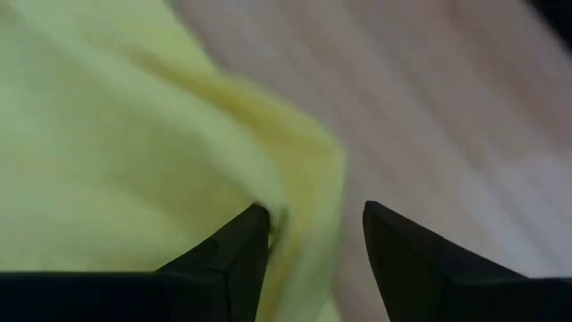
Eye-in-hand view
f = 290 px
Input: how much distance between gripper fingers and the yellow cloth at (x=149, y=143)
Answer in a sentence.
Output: The distance separating the yellow cloth from the fingertips is 8.5 centimetres.
